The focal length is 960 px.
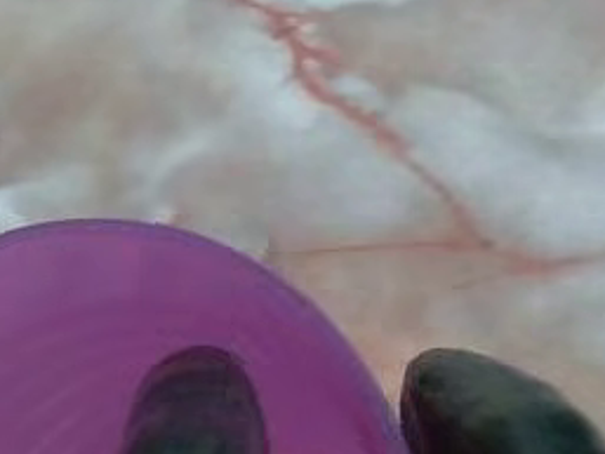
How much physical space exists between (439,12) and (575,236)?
66 millimetres

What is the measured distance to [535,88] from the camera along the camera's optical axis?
0.693 ft

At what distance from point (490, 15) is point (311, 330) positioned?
0.143 metres

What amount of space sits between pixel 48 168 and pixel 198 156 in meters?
0.036

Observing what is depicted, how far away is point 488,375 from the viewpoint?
87mm

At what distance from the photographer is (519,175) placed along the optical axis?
0.654 feet

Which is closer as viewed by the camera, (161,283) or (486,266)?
(161,283)

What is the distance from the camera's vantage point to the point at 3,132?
8.83 inches

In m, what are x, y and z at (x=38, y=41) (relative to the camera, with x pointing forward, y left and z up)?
(0.240, 0.067, 0.047)

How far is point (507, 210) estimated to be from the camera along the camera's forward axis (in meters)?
0.195

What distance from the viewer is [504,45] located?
219 millimetres

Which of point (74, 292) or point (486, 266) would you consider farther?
point (486, 266)

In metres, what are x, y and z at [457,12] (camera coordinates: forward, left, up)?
(0.226, -0.035, 0.049)

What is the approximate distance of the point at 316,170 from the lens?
0.206 meters

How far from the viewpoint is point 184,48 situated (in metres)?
0.231

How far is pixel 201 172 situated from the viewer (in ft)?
0.689

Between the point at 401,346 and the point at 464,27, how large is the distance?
8.2cm

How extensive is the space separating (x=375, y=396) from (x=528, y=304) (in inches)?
3.78

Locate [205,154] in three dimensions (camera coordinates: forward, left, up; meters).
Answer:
(0.213, 0.022, 0.016)

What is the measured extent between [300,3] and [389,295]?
0.274 ft
